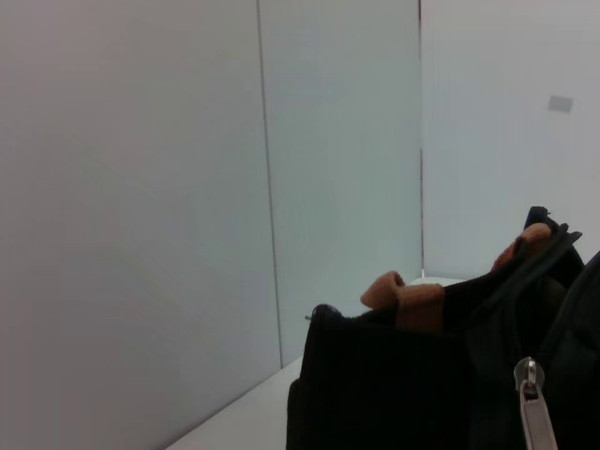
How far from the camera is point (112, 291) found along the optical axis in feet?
1.487

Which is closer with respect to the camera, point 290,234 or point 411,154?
point 290,234

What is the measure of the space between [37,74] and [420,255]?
0.689m

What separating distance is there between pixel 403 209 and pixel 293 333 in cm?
31.3

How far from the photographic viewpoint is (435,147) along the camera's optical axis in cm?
89.7

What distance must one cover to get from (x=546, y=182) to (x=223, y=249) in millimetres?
509

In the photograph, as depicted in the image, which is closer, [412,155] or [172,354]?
[172,354]

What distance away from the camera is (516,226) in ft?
2.821

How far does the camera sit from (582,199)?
80.3 centimetres

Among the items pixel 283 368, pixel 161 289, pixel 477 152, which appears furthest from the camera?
pixel 477 152

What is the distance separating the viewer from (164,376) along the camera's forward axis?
1.633 feet

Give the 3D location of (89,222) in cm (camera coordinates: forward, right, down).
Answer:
(44.0, -15.7, -0.3)

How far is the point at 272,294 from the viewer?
24.87 inches

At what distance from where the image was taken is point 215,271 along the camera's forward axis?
1.817 ft

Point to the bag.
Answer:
(394, 394)

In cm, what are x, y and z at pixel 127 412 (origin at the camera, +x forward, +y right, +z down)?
(46.6, -13.5, 15.0)

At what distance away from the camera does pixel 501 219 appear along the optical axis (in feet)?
2.853

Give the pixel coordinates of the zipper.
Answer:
(534, 417)

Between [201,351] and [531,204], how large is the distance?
551 mm
